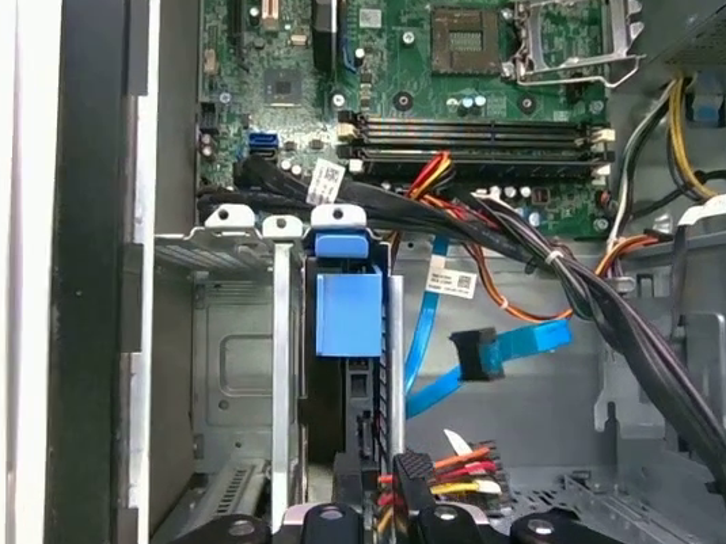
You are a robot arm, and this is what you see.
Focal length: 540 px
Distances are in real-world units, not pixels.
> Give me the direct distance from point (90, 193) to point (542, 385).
Roughly 11 inches in a straight line.
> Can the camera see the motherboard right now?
Yes
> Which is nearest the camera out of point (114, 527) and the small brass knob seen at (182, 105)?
I can't find the small brass knob in this picture.
